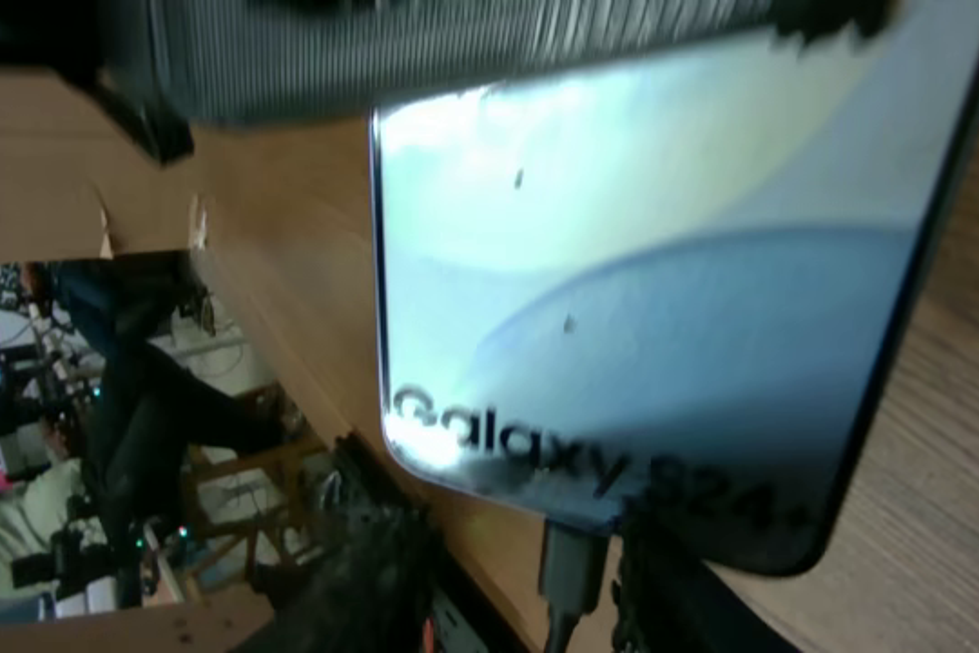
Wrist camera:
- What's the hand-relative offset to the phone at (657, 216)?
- Approximately 1.7 centimetres to the right, 5.2 centimetres up and 0.3 centimetres forward.
